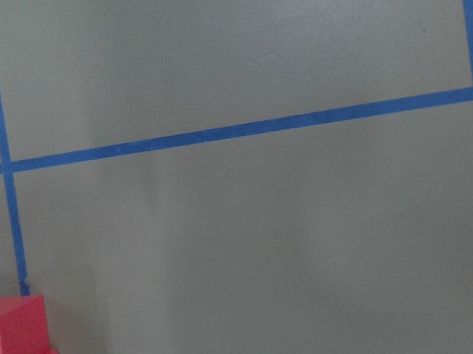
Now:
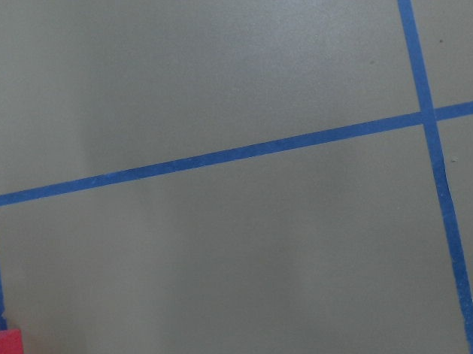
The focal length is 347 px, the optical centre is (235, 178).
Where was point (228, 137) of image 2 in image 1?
[262, 108]
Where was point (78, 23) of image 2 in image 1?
out of view
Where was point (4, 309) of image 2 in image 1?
[26, 274]
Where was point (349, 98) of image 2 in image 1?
[395, 69]
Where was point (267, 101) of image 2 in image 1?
[305, 69]
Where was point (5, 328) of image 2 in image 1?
[28, 293]
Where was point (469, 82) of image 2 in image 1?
out of view
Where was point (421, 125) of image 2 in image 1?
[472, 102]
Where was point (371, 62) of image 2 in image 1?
[423, 30]
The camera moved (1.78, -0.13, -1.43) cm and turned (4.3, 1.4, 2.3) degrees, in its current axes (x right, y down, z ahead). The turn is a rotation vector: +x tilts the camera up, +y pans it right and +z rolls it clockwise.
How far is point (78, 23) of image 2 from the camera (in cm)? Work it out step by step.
Same point in image 1: out of view, so can't triangulate
Depth ~ 31.6 cm
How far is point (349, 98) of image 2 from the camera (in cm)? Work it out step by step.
Same point in image 1: (395, 69)
Lens distortion: small
Corrected for the turn = (395, 69) rotated by (-4.3, -1.4, -2.3) degrees = (378, 92)
Shift in x = 378 - 349 = 29 px
Pixels from centre = 378 - 235 = 143 px
Depth = (focal length * move right - pixels from centre * move ahead) / shift = (347 * 1.78 - 143 * (-1.43)) / 29 = (617.66 - (-204.49)) / 29 = 822.15 / 29 = 28.3 cm
